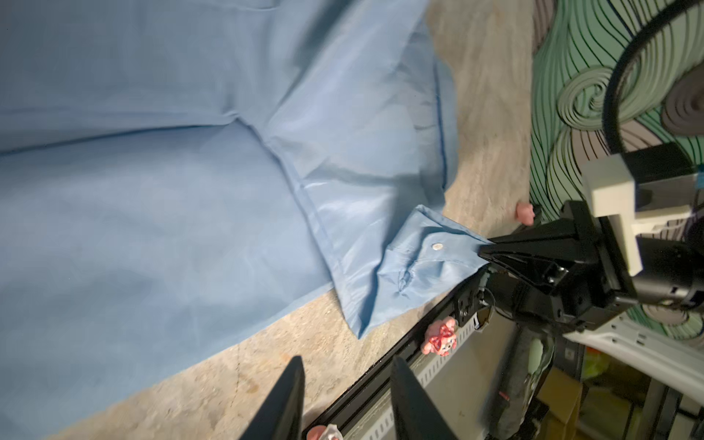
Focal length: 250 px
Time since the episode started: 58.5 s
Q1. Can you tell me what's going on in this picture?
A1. A light blue garment is spread on a mottled beige surface while a black robot gripper on the right holds the end of one sleeve, with another gripper's dark fingers showing at the bottom.

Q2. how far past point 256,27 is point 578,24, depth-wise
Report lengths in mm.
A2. Roughly 297 millimetres

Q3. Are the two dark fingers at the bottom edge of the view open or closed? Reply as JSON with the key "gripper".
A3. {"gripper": "open"}

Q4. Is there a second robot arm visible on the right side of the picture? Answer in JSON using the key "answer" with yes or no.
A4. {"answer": "yes"}

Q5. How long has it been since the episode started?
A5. It has been 58.5 s since the episode started.

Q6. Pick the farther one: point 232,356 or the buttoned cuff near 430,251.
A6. The buttoned cuff near 430,251

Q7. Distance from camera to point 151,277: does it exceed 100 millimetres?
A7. Yes

